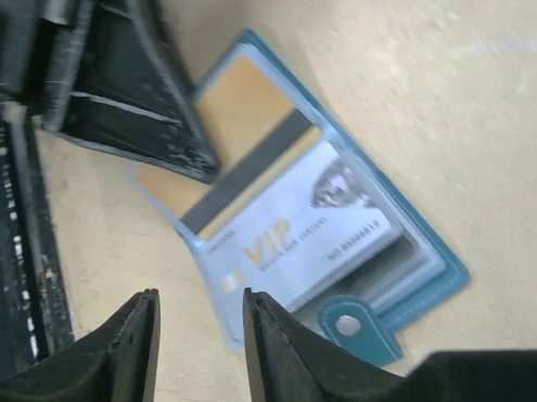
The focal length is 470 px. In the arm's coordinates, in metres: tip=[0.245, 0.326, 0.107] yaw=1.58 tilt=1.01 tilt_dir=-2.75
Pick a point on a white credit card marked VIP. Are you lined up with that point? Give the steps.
White credit card marked VIP: pixel (312, 222)
Spot straight below the gripper: (302, 299)
Offset right in the picture ≈ 0.013 m
Offset up in the picture ≈ 0.034 m
Picture right, in the arm's axes = (cos(yaw), sin(yaw)) = (cos(1.58), sin(1.58)) = (-0.009, 1.000)
Picture up, in the arm's axes = (-sin(yaw), cos(yaw)) = (-1.000, -0.009)
Move = offset right · picture right + offset up · picture up = 0.013 · (-0.009, 1.000) + 0.034 · (-1.000, -0.009) = (-0.034, 0.013) m
New position = tip + move = (0.245, 0.326) + (-0.034, 0.013) = (0.211, 0.339) m
Distance to move = √((-0.034)² + 0.013²) = 0.036 m
Lined up (within 0.02 m)? 0.036 ≥ 0.02, so no
